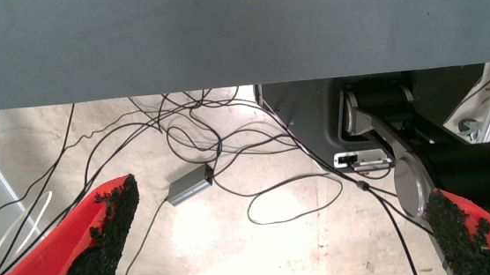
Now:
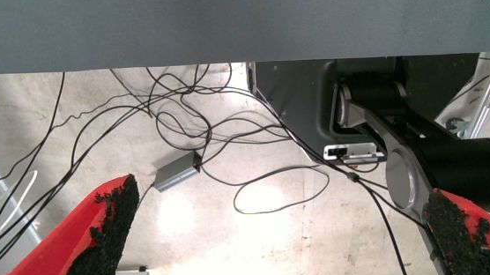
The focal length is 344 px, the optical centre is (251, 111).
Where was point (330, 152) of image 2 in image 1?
[340, 160]
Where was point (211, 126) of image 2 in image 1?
[221, 138]
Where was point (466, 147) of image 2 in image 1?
[474, 153]
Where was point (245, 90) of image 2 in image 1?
[252, 101]
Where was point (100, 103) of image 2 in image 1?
[112, 121]
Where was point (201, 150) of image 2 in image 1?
[212, 162]
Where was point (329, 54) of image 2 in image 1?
[319, 74]
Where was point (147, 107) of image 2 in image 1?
[157, 123]
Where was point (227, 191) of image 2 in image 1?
[241, 202]
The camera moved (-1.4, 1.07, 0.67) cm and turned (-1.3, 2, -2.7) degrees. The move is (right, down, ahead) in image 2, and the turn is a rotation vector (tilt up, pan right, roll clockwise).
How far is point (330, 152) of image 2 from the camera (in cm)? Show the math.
Match in image 1: (340, 160)
Lens distortion: small
Without the rotation = (340, 160) rotated by (1.3, -2, 2.7) degrees = (325, 155)
Disparity in x = 325 - 330 = -5 px, too small to triangulate
Depth: about 103.0 cm
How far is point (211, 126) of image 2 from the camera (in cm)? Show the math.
Match in image 1: (221, 138)
Lens distortion: small
Without the rotation = (221, 138) rotated by (1.3, -2, 2.7) degrees = (208, 129)
Disparity in x = 208 - 211 = -3 px, too small to triangulate
Depth: about 133.8 cm
